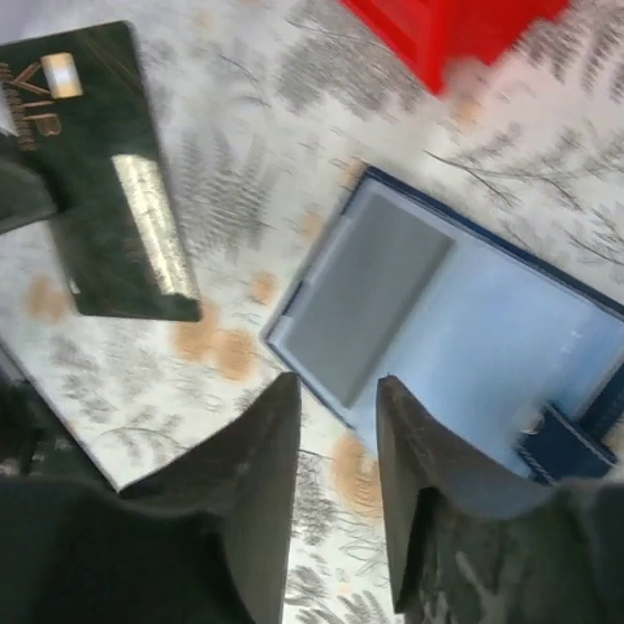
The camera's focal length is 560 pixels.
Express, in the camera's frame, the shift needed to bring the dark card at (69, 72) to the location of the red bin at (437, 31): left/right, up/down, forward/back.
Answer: 11.2 centimetres right; 3.7 centimetres up; 5.0 centimetres forward
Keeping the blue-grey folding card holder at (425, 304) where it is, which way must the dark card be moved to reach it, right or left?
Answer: right
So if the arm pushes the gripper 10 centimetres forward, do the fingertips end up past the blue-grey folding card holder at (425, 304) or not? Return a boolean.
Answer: true
